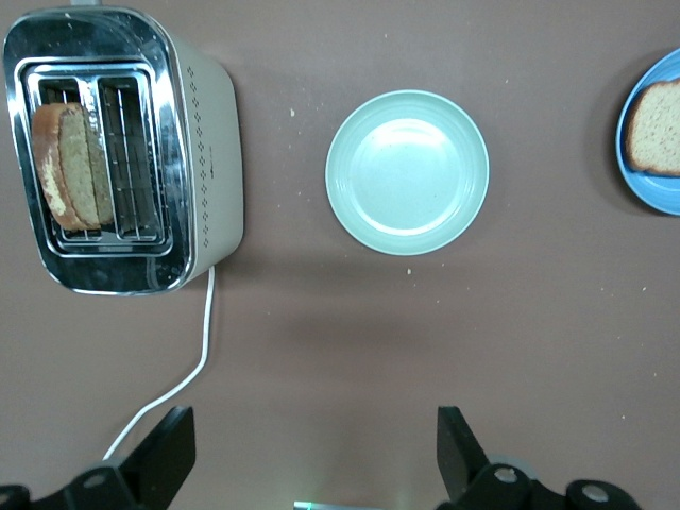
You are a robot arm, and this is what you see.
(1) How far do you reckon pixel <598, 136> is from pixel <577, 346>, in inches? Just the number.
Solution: 11.0
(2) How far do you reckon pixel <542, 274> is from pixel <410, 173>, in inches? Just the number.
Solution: 8.8
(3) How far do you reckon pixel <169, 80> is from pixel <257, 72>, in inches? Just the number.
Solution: 7.3
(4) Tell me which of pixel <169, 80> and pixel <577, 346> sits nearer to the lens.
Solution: pixel <169, 80>
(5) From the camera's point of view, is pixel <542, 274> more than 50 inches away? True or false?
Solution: False.
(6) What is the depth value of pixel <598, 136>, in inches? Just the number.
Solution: 19.9
